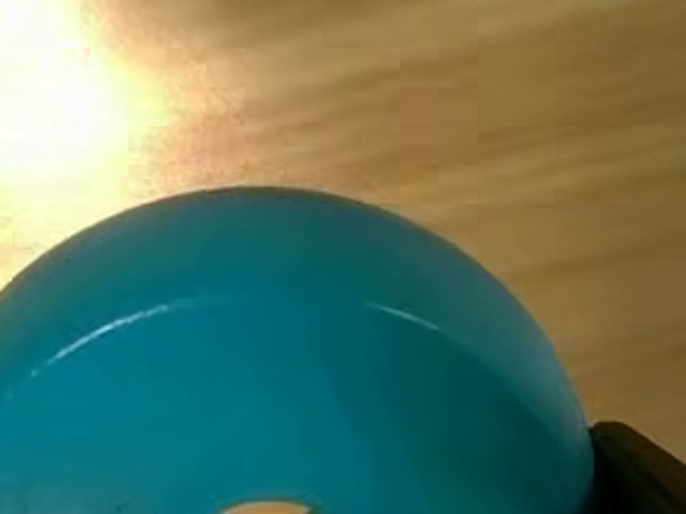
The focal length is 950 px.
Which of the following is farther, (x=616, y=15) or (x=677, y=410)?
(x=677, y=410)

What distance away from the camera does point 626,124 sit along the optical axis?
19.3 cm

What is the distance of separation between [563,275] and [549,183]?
0.023m

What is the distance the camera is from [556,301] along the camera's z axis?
0.699 ft

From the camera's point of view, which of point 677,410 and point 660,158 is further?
point 677,410

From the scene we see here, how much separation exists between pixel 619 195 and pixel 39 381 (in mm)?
154

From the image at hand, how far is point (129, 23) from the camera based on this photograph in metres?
0.169

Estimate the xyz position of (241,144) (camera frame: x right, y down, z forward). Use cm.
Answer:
(-2.0, -2.2, 18.5)

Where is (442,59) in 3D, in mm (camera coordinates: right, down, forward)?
(19, -38, 181)

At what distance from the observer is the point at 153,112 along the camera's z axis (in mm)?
179

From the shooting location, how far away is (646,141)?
0.643ft

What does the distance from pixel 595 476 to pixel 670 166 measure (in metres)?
0.129

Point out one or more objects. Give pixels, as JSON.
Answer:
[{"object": "light blue ring", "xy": [78, 432]}]

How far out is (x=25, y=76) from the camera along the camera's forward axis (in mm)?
172

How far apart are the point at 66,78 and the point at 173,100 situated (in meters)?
0.021

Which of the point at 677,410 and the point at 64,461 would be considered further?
the point at 677,410

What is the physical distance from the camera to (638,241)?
0.681 feet

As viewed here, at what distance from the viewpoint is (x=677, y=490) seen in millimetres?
75
